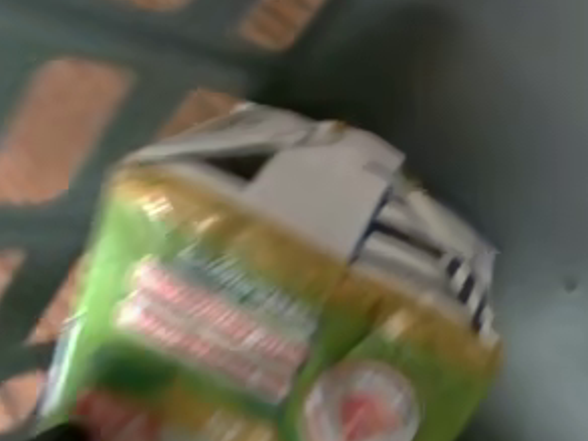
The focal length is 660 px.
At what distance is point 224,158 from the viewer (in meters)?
0.096

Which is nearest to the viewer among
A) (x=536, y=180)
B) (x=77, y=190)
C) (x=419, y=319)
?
(x=419, y=319)

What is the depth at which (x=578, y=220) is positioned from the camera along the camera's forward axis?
105mm

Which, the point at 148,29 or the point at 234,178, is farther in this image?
the point at 148,29

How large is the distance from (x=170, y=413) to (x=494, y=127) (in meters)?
0.070

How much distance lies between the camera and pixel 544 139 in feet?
0.354

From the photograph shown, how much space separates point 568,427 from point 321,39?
3.41 inches

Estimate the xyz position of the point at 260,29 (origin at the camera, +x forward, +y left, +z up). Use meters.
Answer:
(0.126, 0.006, 0.036)

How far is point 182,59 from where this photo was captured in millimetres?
122

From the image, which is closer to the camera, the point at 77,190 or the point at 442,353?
the point at 442,353

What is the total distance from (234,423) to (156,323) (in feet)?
0.058

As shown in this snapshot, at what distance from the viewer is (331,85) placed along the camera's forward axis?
0.429 feet

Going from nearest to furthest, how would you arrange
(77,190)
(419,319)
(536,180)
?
(419,319)
(536,180)
(77,190)

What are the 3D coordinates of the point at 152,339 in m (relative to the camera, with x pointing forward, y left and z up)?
(0.093, 0.018, -0.016)

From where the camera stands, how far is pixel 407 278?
8.8cm

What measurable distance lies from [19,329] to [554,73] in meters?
0.116

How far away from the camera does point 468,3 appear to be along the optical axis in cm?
11.5

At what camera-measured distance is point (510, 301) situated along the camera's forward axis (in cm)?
11.3

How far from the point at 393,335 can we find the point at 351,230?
0.61 inches

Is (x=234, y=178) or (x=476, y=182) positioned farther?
(x=476, y=182)

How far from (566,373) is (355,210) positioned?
0.051m

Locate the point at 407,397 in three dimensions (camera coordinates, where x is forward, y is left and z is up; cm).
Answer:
(8.7, -1.5, -2.4)

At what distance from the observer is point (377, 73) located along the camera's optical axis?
0.125 metres
